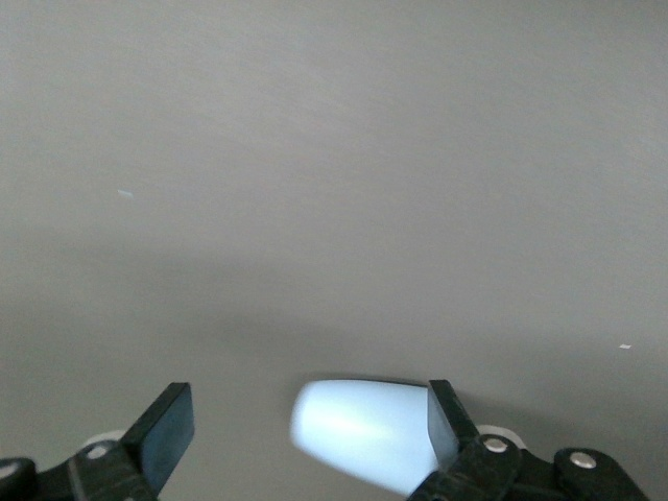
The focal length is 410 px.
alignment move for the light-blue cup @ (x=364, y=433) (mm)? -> That's 30 mm to the right and 77 mm down.
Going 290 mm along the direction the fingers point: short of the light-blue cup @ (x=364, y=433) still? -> No.
